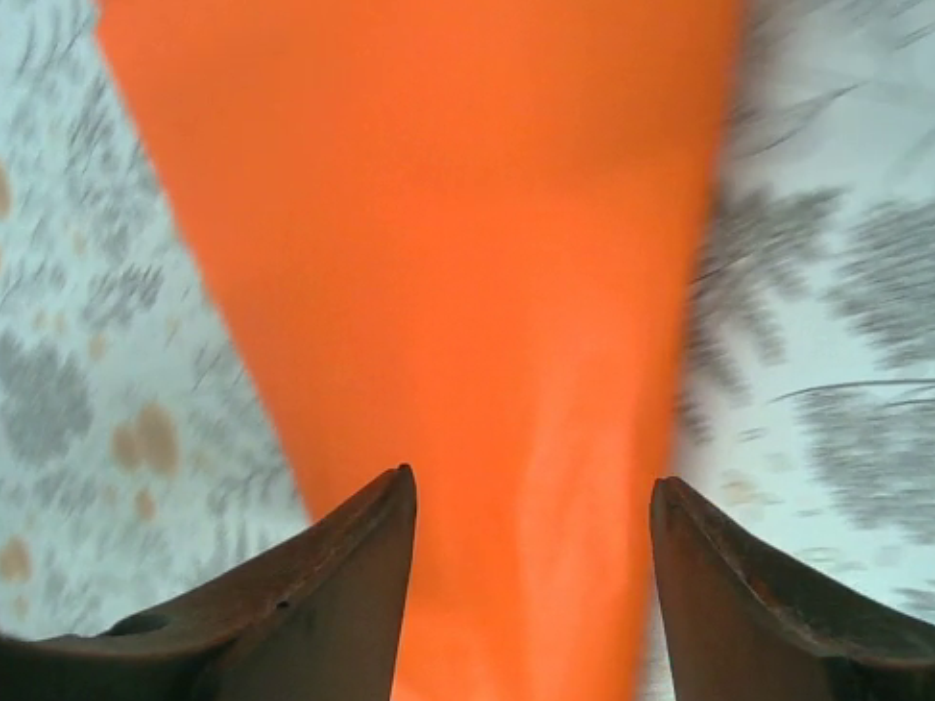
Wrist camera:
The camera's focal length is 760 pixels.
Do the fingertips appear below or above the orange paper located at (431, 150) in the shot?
Below.
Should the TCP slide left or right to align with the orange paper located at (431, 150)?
Left.
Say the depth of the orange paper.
Approximately 24.5 centimeters.
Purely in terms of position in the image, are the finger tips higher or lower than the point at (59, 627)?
Higher.
